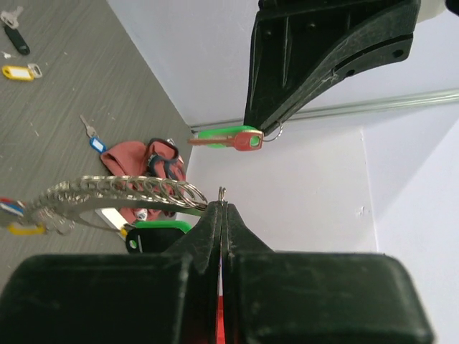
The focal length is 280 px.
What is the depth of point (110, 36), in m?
0.68
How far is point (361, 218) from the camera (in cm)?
75.5
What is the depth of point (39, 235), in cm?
48.1
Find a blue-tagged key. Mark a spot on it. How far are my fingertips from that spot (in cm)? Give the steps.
Where the fingertips would meet: pixel (221, 208), depth ≈ 14.9 cm
Blue-tagged key: pixel (96, 143), depth ≈ 61.0 cm
Forward = object depth - fingertip depth = 61.0 - 14.9 = 46.1 cm
Right of the fingertips ≈ -27.9 cm
Down from the fingertips ≈ -8.6 cm
Total distance = √(forward² + right² + down²) = √(46.1² + (-27.9)² + (-8.6)²) = 54.6 cm
